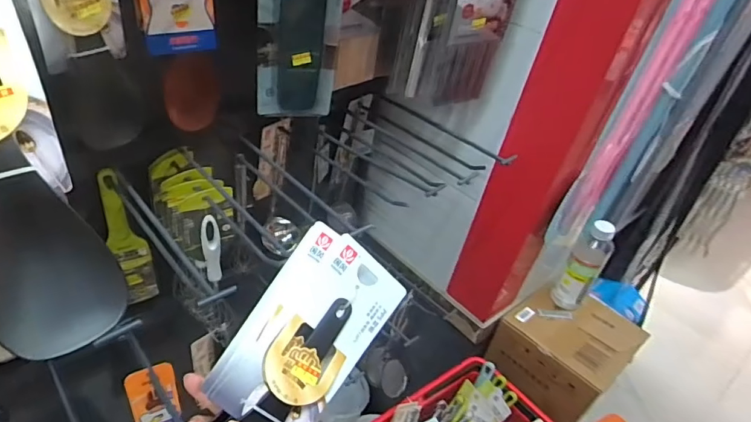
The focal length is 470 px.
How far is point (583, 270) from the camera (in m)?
0.930
